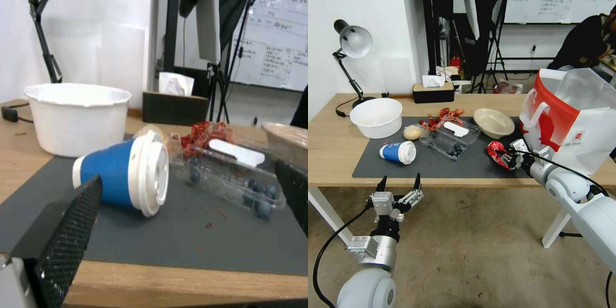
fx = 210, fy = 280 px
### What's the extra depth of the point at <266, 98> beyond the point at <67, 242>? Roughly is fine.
about 262 centimetres

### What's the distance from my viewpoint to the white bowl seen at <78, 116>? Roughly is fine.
about 40 centimetres

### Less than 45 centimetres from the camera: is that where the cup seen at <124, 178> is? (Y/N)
Y

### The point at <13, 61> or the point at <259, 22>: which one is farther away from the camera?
the point at <259, 22>

